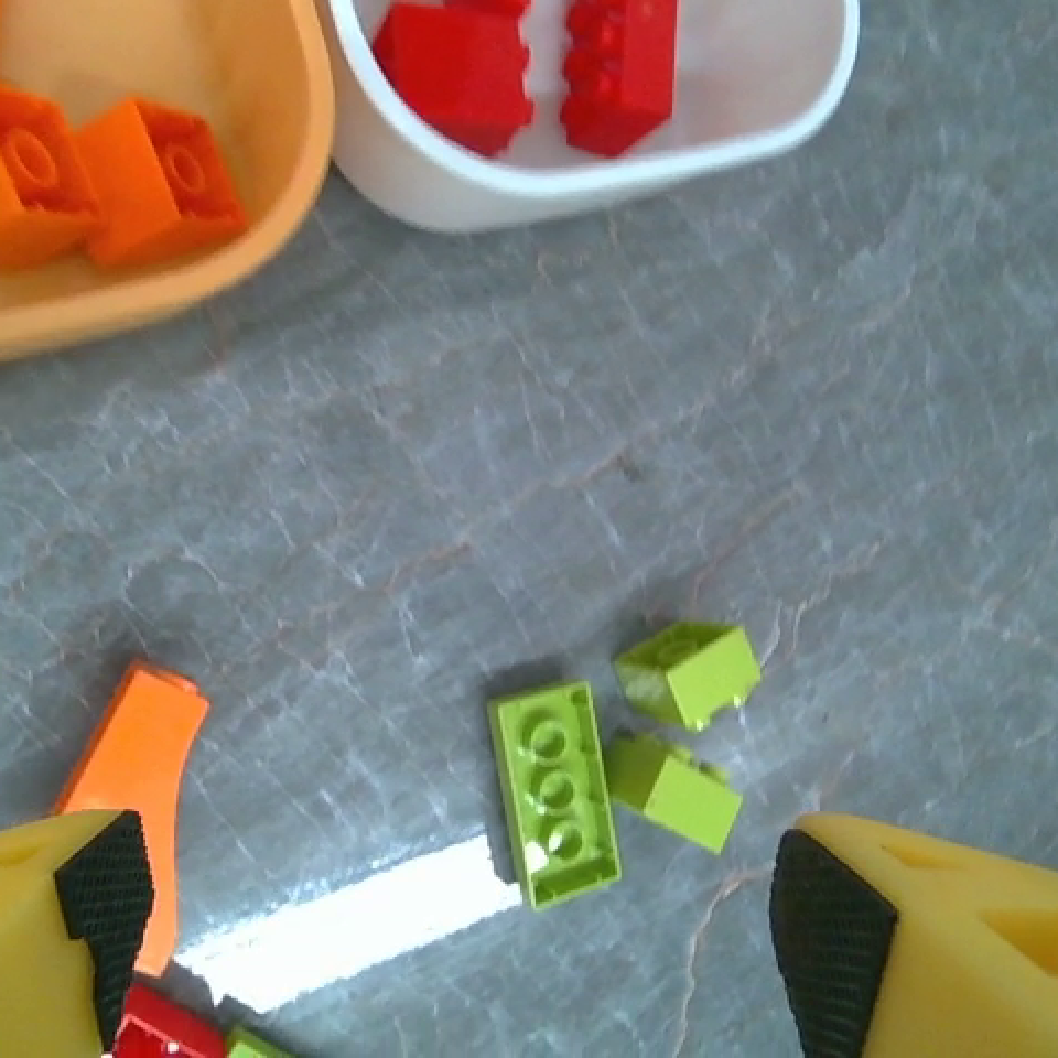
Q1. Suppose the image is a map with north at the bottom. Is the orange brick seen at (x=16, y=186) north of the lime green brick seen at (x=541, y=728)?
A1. no

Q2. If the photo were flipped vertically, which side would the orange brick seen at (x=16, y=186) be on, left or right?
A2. left

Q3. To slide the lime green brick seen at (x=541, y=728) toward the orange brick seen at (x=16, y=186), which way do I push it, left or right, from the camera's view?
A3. left

